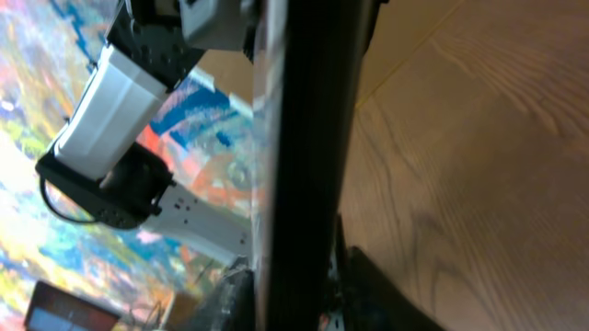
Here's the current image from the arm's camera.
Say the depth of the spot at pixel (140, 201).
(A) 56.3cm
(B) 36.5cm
B
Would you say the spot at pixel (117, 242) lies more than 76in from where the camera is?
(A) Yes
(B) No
B
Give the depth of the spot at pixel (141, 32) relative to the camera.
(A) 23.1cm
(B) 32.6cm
A
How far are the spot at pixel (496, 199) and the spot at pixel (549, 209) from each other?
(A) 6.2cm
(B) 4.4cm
A
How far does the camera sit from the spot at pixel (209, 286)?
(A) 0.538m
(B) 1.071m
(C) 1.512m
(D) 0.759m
C
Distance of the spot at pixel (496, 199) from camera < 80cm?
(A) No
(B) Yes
B
